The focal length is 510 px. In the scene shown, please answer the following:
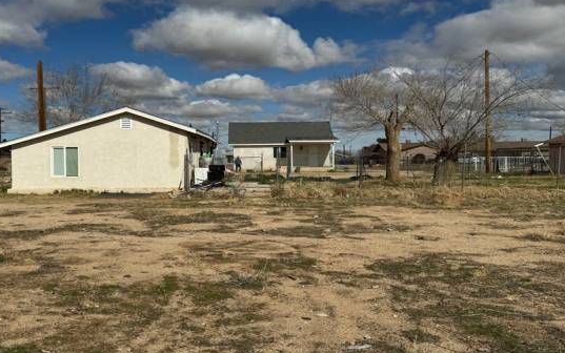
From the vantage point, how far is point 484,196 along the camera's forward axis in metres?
17.3

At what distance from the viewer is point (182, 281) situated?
6.43 metres

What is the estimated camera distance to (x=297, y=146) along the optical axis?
136ft

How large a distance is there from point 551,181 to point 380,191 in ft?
38.8

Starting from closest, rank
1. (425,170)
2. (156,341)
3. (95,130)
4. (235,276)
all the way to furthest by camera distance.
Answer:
(156,341) < (235,276) < (95,130) < (425,170)

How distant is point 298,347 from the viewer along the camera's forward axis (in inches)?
172

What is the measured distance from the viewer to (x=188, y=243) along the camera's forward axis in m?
9.13

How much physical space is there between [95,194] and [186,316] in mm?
15413

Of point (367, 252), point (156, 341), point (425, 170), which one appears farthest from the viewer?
point (425, 170)

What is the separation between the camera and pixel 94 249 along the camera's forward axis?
839cm

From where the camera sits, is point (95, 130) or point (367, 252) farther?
point (95, 130)

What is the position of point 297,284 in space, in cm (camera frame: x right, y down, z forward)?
(17, 134, 642)

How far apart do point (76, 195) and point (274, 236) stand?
11.7m

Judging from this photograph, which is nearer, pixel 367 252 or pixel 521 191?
pixel 367 252

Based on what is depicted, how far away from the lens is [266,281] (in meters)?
6.51

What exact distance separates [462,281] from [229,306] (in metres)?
3.08

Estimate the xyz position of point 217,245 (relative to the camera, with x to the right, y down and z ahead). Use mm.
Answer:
(-1154, 1213, 8948)

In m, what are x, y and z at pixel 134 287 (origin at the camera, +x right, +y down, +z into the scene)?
(-1.79, 1.34, 6.05)

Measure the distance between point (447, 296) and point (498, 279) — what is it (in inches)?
46.6

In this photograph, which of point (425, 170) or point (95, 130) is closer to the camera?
point (95, 130)

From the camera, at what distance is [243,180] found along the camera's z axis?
26528 millimetres

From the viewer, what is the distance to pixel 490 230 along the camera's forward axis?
1094cm

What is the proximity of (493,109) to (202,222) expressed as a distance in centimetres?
1403
